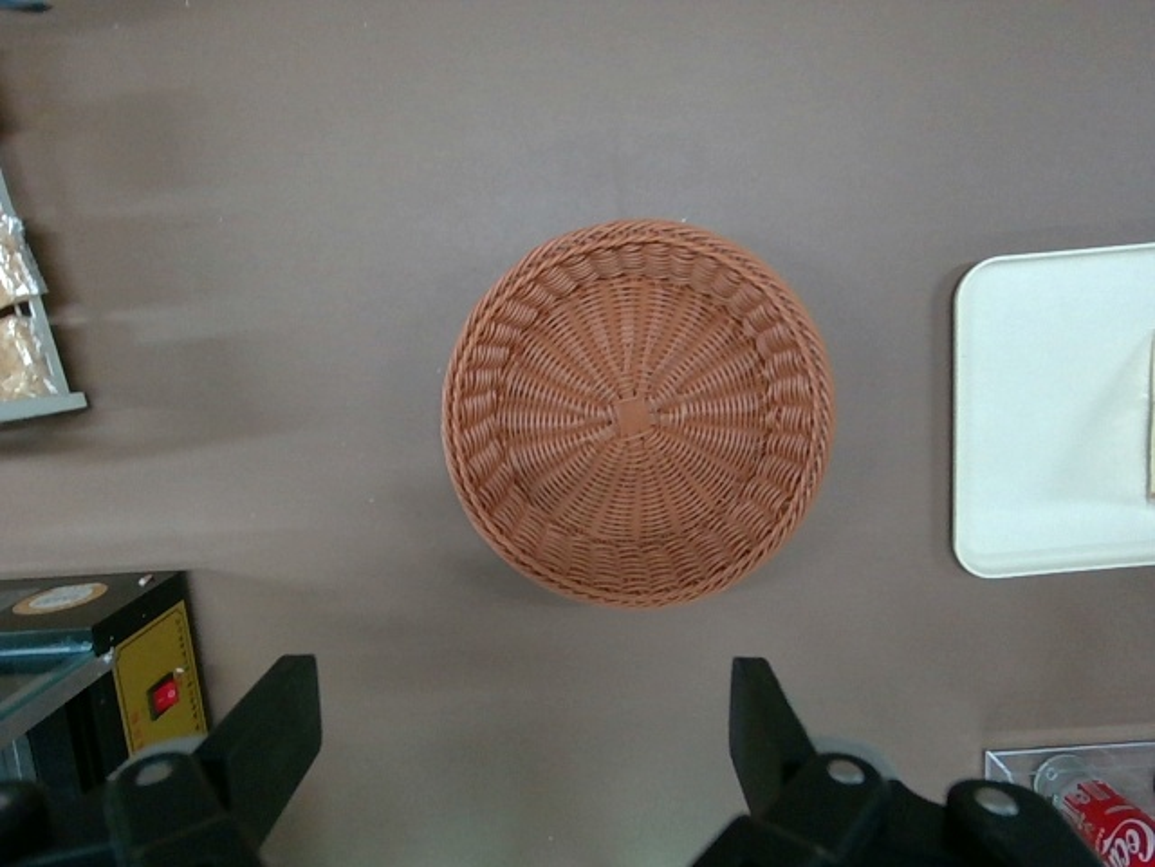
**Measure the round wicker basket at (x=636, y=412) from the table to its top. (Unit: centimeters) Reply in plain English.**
Its top is 6 cm up.

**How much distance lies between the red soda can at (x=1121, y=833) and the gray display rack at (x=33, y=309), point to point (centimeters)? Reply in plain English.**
Looks like 96 cm.

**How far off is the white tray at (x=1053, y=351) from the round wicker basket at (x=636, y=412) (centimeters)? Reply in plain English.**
~34 cm

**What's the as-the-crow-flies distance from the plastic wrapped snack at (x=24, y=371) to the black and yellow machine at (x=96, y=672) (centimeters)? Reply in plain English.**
Approximately 25 cm.

